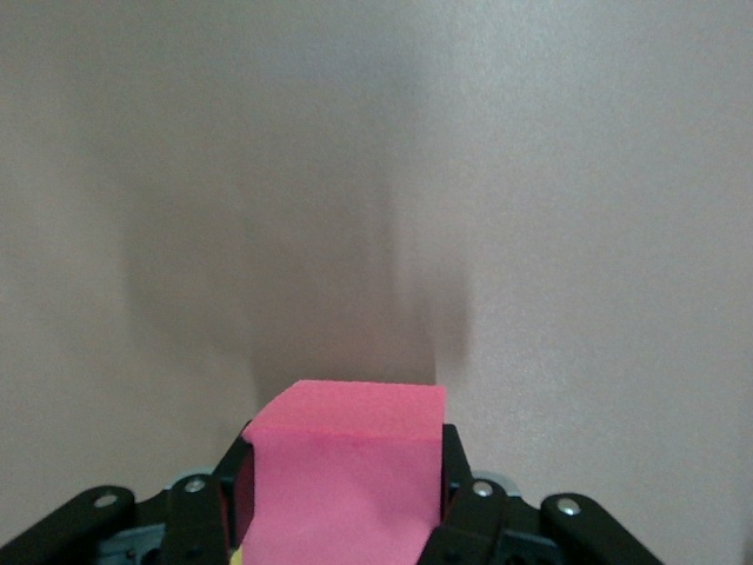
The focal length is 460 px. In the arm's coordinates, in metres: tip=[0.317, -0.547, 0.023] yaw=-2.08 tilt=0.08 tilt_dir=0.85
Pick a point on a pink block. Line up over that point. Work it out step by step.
Pink block: at (348, 452)
Spot straight below the gripper: (351, 459)
Offset right in the picture ≈ 0.004 m
Offset up in the picture ≈ 0.017 m
Picture right, in the arm's axes = (cos(yaw), sin(yaw)) = (cos(-2.08), sin(-2.08)) = (-0.487, -0.873)
Picture up, in the arm's axes = (-sin(yaw), cos(yaw)) = (0.873, -0.487)
Move = offset right × picture right + offset up × picture up = 0.004 × (-0.487, -0.873) + 0.017 × (0.873, -0.487) = (0.013, -0.012) m
New position = tip + move = (0.317, -0.547) + (0.013, -0.012) = (0.330, -0.559) m
Length of the move = √(0.013² + (-0.012)²) = 0.018 m
Lined up to begin with (within 0.02 m)? 0.018 < 0.02, so yes
